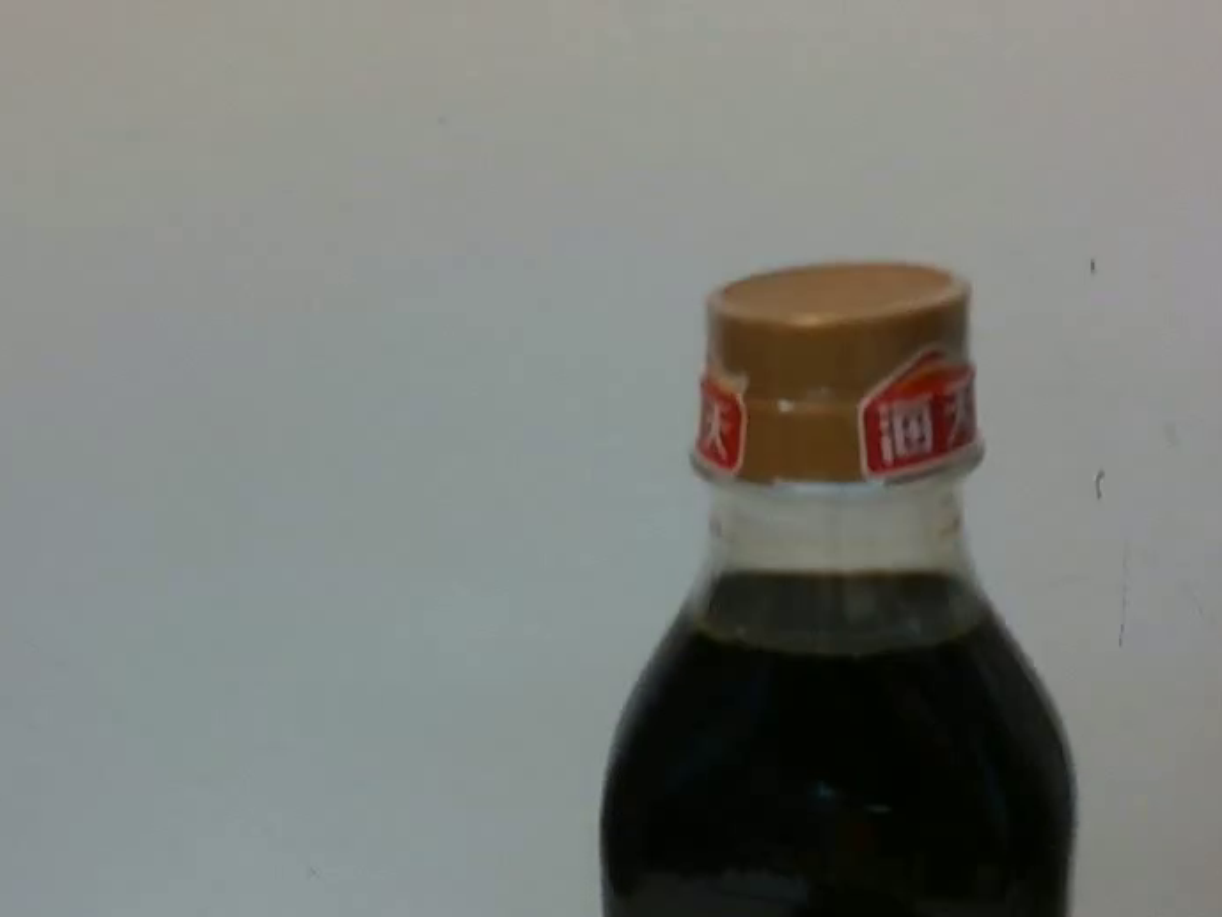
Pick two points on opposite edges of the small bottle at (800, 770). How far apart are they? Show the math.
True span ≈ 6.2 cm
Endpoints: (609, 770), (1070, 770)
Span in the image = 1070 − 609 = 461 px
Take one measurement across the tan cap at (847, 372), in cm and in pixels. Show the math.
True span ≈ 3.2 cm
Endpoints: (705, 375), (971, 370)
Span in the image = √((971 − 705)² + (375 − 370)²) = 266 px
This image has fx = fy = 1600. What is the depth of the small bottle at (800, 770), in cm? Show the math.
Depth = focal length × true span / span in the image = 1600 × 6.2 / 461 = 21.5 cm
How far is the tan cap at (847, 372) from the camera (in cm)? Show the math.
Depth = focal length × true span / span in the image = 1600 × 3.2 / 266 = 19.2 cm
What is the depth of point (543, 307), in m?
0.373
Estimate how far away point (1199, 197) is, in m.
0.334
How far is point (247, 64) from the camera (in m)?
0.364
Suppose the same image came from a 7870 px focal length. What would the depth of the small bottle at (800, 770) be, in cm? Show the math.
Depth = focal length × true span / span in the image = 7870 × 6.2 / 461 = 105.8 cm
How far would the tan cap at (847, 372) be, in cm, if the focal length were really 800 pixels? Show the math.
Depth = focal length × true span / span in the image = 800 × 3.2 / 266 = 9.6 cm
